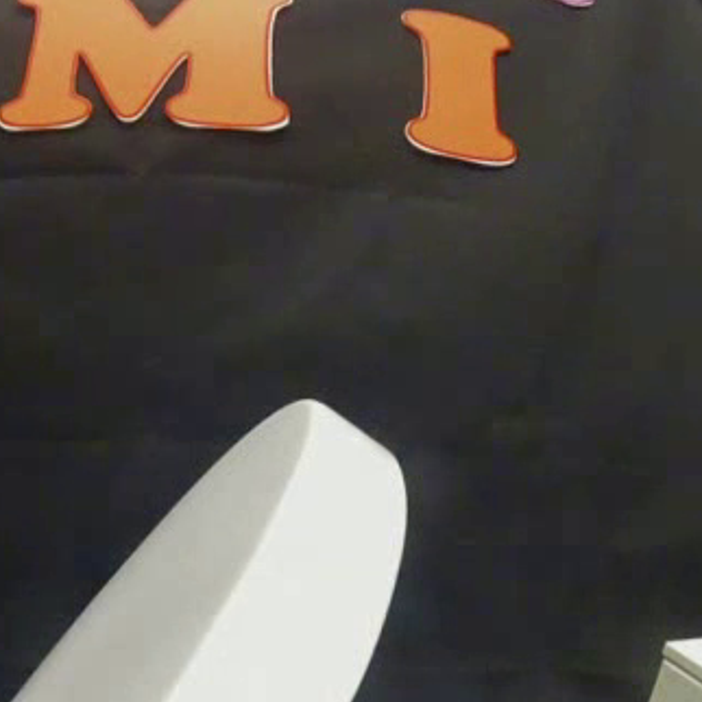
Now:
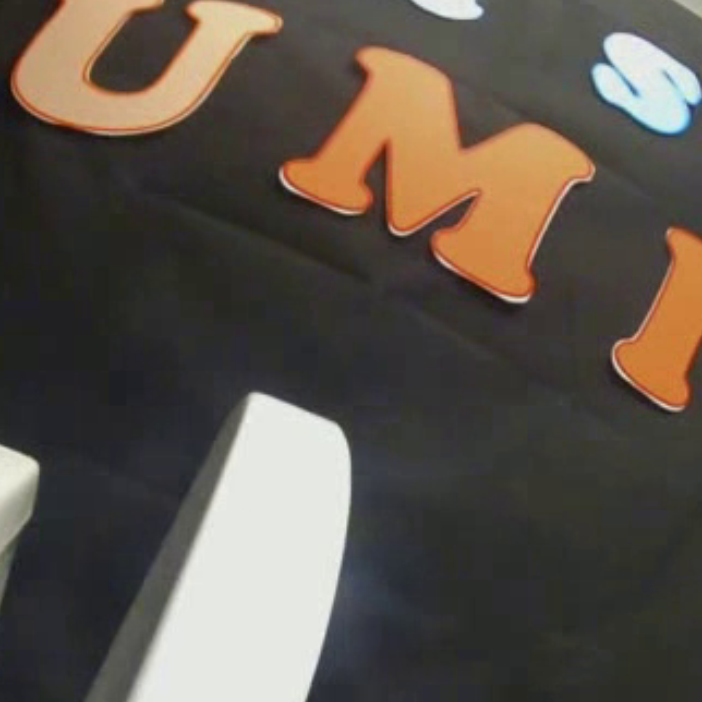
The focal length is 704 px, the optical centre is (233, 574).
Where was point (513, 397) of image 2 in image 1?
[325, 215]
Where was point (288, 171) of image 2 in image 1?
[4, 115]
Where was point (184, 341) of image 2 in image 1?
[8, 300]
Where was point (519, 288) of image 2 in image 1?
[274, 116]
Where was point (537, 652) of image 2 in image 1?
[496, 452]
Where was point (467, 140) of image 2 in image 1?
[154, 19]
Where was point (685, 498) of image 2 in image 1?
[565, 246]
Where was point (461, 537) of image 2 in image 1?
[348, 365]
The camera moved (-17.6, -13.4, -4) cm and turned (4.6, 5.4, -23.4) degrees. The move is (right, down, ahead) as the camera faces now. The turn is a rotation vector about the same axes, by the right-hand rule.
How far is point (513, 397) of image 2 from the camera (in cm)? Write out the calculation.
Match in image 1: (325, 215)
Lens distortion: too large to triangulate
Depth ≈ 102.3 cm
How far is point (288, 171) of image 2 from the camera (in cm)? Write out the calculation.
Match in image 1: (4, 115)
Lens distortion: too large to triangulate
Depth ≈ 91.5 cm
